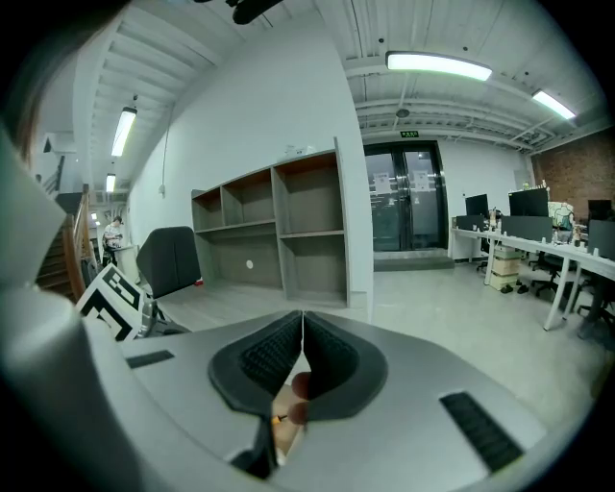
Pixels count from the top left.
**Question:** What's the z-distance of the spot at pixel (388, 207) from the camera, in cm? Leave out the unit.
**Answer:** 282.4

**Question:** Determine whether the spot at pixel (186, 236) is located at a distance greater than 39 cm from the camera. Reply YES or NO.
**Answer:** YES

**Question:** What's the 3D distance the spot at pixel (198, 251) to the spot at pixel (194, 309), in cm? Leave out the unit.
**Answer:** 41.7

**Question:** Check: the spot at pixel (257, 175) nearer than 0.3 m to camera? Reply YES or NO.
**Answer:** NO

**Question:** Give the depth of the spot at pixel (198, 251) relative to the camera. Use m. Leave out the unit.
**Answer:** 0.786

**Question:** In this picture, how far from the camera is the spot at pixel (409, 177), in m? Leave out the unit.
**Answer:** 2.542

